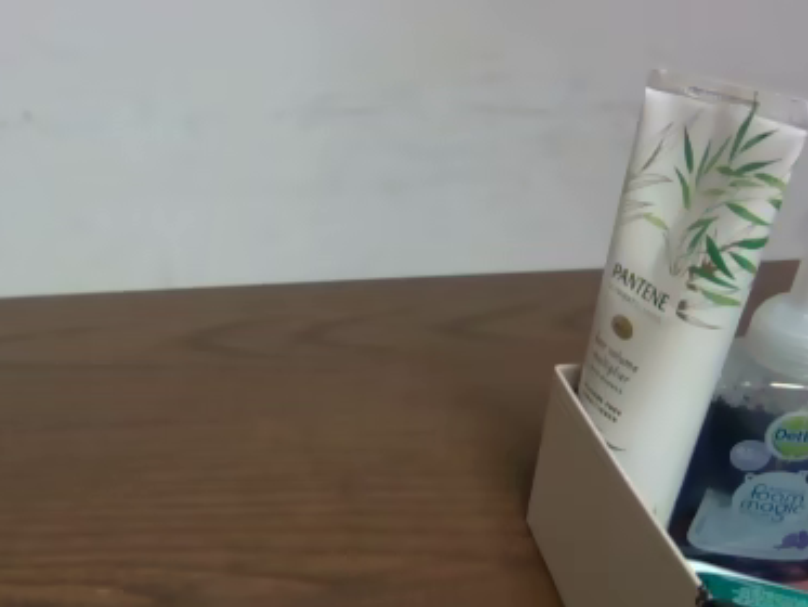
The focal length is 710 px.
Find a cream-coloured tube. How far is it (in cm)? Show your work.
Location: (718, 137)
Edge pixels: (607, 441), (735, 86)
Apparent span = √((735 − 607)² + (441 − 86)²) = 377 px
Actual span ≈ 12.8 cm
Depth = focal length × actual span ÷ apparent span = 710 × 12.8 ÷ 377 = 24.1 cm
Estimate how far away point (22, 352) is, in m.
0.516
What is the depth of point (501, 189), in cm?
59.7
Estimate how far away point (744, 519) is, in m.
0.305
